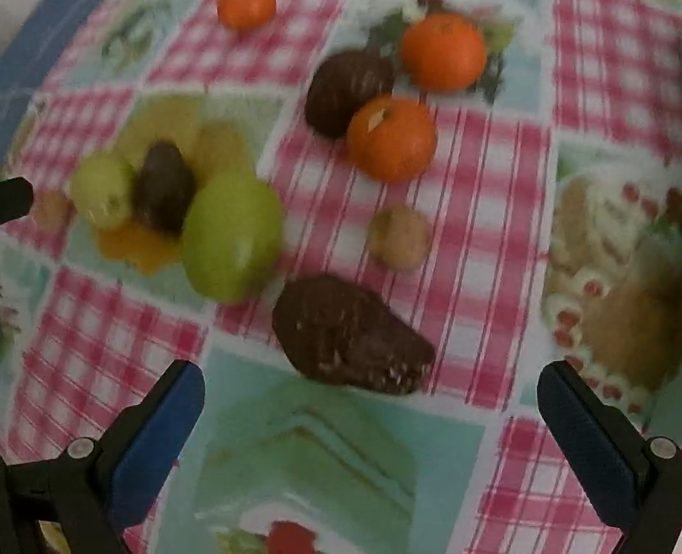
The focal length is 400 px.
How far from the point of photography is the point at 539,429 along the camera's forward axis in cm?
12.3

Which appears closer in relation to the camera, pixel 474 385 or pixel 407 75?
pixel 474 385

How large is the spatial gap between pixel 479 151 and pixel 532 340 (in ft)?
0.265

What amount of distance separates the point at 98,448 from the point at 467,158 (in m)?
0.161

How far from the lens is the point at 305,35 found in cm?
19.3

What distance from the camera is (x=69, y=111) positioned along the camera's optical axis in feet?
0.761

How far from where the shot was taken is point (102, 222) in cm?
16.4

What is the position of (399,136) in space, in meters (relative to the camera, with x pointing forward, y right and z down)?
(0.135, 0.021, -0.050)

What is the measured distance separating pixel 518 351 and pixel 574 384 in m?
0.048

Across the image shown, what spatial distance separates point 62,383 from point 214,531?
11.1 cm

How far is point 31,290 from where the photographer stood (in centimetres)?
19.5

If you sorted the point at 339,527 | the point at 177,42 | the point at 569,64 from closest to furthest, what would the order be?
the point at 339,527 → the point at 569,64 → the point at 177,42

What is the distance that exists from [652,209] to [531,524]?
13.8cm

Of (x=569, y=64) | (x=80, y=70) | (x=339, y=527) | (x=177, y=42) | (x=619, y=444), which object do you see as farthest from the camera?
(x=80, y=70)

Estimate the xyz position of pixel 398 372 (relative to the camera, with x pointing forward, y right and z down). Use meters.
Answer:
(0.121, 0.018, 0.030)

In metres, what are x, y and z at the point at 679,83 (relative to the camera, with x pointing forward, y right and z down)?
(0.135, 0.182, -0.102)

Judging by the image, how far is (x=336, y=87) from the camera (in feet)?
0.486

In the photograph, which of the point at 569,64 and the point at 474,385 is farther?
the point at 569,64

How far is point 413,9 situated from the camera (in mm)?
182

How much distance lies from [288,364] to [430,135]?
0.335 feet

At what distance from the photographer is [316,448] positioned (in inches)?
5.45

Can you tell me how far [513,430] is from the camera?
126mm

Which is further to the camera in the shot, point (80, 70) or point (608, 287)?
point (80, 70)
